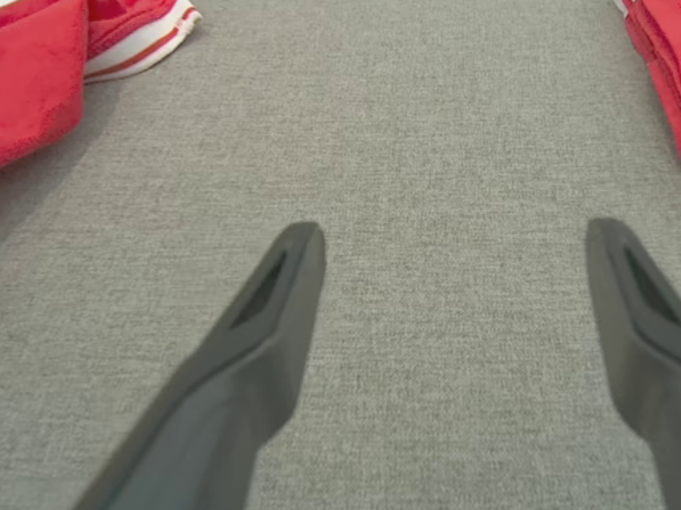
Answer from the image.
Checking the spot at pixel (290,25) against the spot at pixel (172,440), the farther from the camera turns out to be the spot at pixel (290,25).
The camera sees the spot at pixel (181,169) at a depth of twenty-six centimetres.
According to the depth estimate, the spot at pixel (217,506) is seven centimetres from the camera.
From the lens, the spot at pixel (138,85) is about thirty centimetres away.
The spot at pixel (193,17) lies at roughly thirty-two centimetres from the camera.
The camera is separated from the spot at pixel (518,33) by thirty centimetres.
